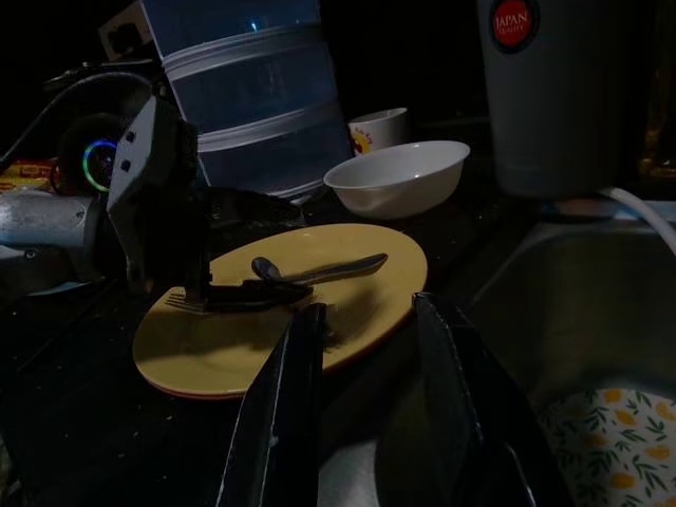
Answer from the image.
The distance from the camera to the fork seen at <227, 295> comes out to 29.2 cm.
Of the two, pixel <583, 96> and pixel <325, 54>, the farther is pixel <325, 54>.
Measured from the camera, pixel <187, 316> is 33.1 cm away.
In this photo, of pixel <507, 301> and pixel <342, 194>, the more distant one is pixel <342, 194>.
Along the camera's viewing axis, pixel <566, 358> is 42.0 cm out.
